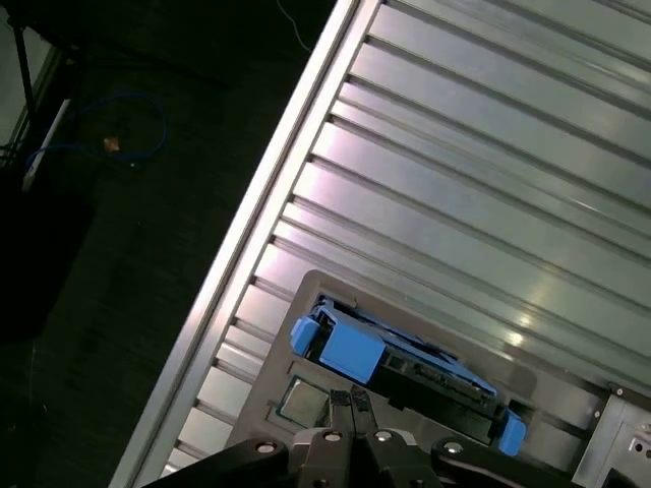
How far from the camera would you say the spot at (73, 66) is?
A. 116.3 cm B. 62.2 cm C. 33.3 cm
A
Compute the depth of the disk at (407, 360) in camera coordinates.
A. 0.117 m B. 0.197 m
B
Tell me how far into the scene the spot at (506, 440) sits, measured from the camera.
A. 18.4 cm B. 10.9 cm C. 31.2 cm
A
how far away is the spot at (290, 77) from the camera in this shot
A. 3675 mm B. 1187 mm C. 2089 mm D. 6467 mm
B
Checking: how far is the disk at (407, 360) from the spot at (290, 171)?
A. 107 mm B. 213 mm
B
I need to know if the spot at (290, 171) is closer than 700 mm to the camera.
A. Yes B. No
A
